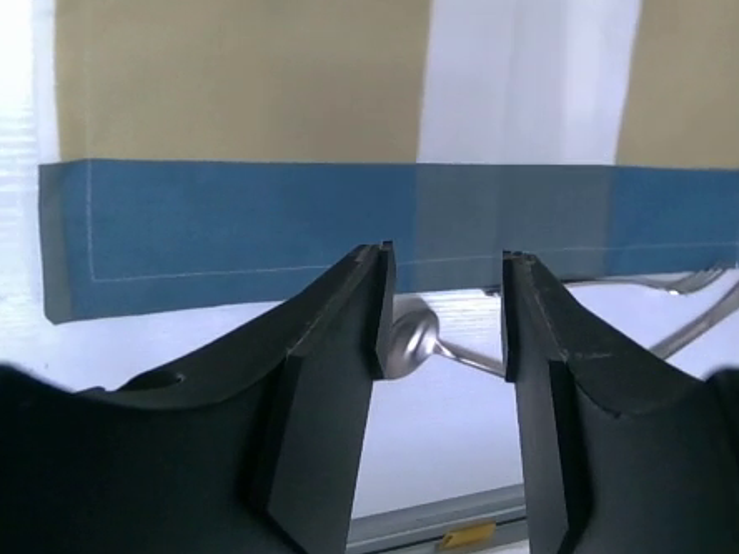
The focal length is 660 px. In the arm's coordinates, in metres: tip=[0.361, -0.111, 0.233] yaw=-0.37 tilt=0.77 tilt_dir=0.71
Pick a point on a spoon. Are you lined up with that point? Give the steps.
Spoon: pixel (415, 333)
Where the gripper would land if lowered straight down: (288, 139)
Error right in the image ≈ 0.067 m
Error up in the image ≈ -0.121 m
Image right, in the arm's axes = (cos(yaw), sin(yaw)) = (cos(-0.37), sin(-0.37)) = (0.932, -0.362)
Image up, in the arm's axes = (-sin(yaw), cos(yaw)) = (0.362, 0.932)
Move = error right × image right + error up × image up = 0.067 × (0.932, -0.362) + (-0.121) × (0.362, 0.932) = (0.019, -0.137) m
Target = tip + move = (0.361, -0.111) + (0.019, -0.137) = (0.380, -0.248) m
Distance to move = √(0.019² + (-0.137)²) = 0.138 m
Lined up (within 0.02 m)? 0.138 ≥ 0.02, so no
